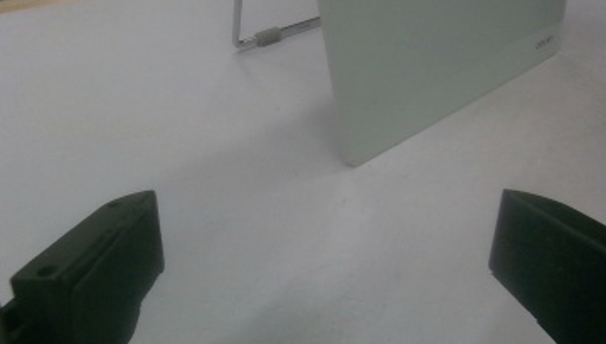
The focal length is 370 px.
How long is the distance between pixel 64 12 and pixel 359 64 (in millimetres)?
305

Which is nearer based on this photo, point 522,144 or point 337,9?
point 337,9

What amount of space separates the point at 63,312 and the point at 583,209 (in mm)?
211

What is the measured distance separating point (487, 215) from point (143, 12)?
0.325 meters

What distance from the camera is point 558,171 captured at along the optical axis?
0.197 m

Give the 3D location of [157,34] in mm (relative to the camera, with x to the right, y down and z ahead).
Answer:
(-121, -114, 299)

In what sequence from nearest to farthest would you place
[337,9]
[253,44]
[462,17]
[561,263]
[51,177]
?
1. [561,263]
2. [337,9]
3. [51,177]
4. [462,17]
5. [253,44]

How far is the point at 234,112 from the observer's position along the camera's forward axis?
225 mm

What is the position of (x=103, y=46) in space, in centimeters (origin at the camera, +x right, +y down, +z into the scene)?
(-15.8, -9.9, 28.3)

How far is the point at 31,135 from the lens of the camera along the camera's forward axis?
20.4 cm

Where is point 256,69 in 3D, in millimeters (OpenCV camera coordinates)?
(-33, -73, 262)

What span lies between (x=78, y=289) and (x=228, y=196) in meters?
0.121

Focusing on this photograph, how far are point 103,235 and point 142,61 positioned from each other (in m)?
0.237

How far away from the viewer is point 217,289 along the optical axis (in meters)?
0.143

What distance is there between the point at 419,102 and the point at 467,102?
4.7cm

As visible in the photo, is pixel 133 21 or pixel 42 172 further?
pixel 133 21

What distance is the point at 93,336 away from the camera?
5.9cm

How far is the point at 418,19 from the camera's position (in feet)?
0.620

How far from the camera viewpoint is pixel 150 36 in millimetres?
297

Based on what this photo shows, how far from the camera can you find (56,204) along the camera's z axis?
0.169m

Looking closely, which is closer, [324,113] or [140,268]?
[140,268]

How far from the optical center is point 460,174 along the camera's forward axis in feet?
0.632

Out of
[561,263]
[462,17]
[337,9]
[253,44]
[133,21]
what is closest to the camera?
[561,263]
